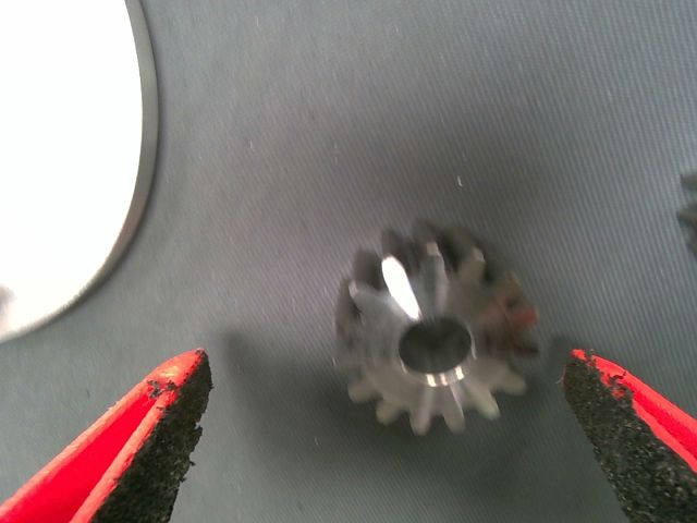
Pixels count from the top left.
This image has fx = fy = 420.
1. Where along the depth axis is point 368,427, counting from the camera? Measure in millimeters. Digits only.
120
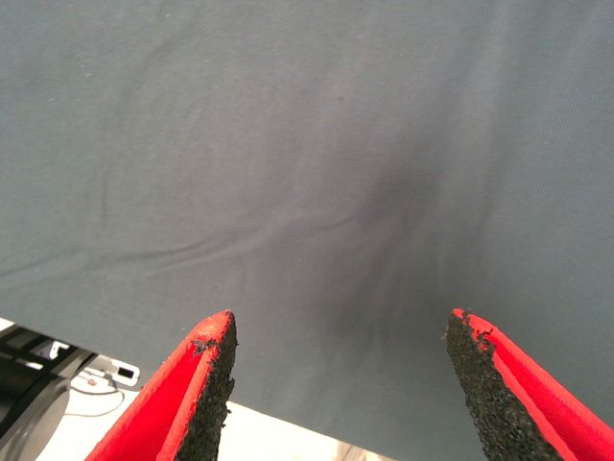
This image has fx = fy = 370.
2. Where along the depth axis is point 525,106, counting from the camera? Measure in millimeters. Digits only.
175
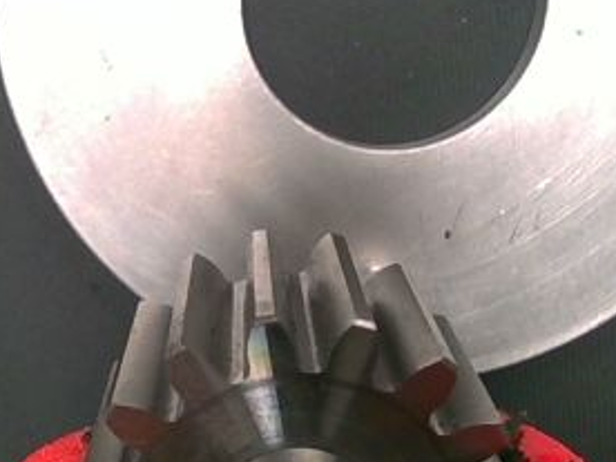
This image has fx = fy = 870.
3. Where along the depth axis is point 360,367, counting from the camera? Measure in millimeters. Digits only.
80
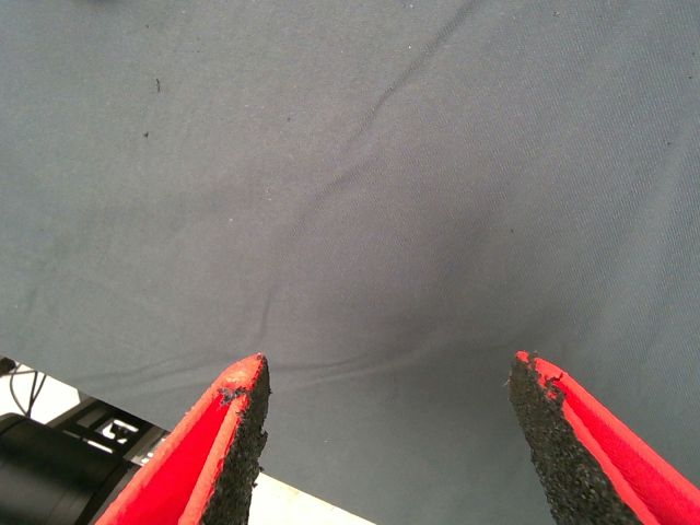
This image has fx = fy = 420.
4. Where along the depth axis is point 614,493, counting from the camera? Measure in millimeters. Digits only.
62
